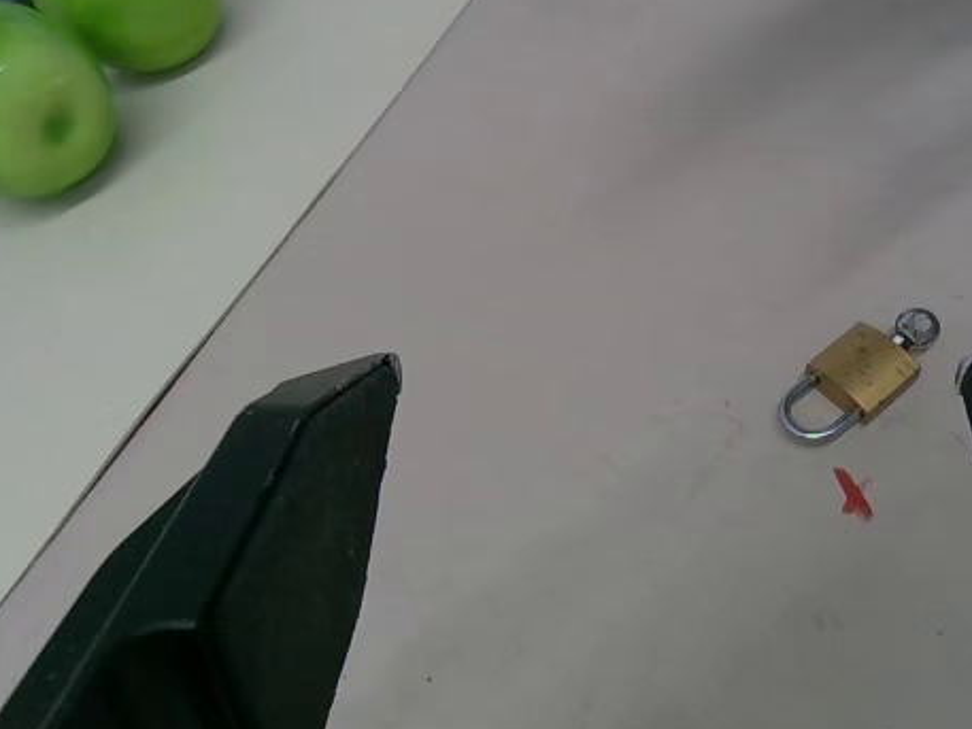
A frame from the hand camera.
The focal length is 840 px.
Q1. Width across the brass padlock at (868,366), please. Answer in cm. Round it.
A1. 2 centimetres

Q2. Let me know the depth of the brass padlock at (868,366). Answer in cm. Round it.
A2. 23 centimetres

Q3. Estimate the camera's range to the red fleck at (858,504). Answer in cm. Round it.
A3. 21 centimetres

